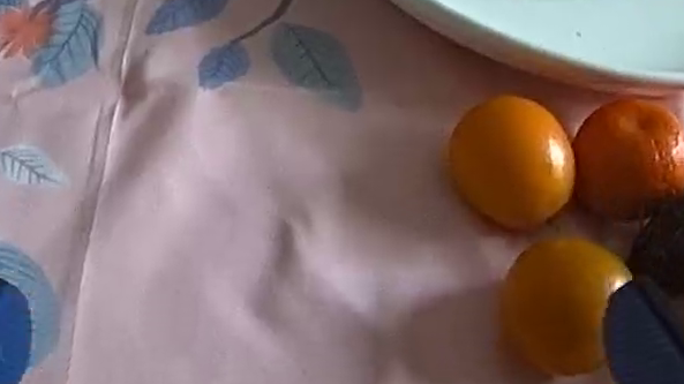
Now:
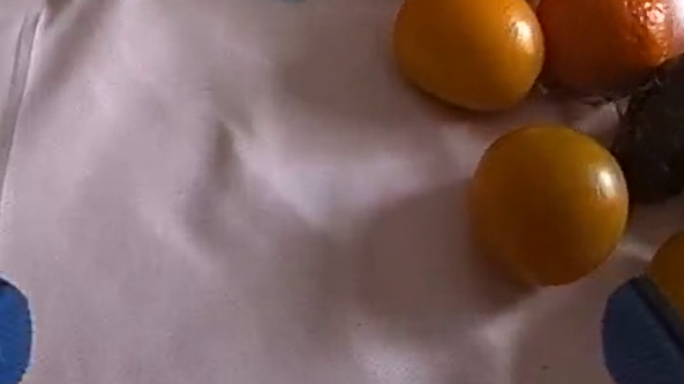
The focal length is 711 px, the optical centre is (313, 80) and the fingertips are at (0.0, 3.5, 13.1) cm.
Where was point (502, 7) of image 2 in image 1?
[539, 130]
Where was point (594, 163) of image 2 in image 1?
[611, 275]
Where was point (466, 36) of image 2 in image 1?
[506, 156]
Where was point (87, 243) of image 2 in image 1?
[161, 325]
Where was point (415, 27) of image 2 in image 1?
[464, 149]
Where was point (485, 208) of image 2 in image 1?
[513, 306]
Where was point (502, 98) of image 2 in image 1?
[535, 215]
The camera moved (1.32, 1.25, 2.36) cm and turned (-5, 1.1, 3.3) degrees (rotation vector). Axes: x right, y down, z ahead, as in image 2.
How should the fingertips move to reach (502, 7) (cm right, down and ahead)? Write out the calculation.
Match in image 1: (539, 130)
Lens distortion: too large to triangulate
Depth by eye ~ 17.4 cm
Right of the camera ~ 4.8 cm
Down from the camera ~ -1.8 cm
Offset = (right, down, depth) - fingertips = (4.8, -1.8, 17.4) - (0.0, 3.5, 13.1) = (4.8, -5.3, 4.3) cm
Is that point where the fingertips would close? no
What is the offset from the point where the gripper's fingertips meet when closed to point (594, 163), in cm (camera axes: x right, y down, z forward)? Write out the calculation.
Match in image 1: (611, 275)
Lens distortion: too large to triangulate
Depth by eye ~ 14.7 cm
Right of the camera ~ 6.2 cm
Down from the camera ~ 1.8 cm
Offset = (right, down, depth) - fingertips = (6.2, 1.8, 14.7) - (0.0, 3.5, 13.1) = (6.2, -1.7, 1.6) cm
Is that point where the fingertips would close? no
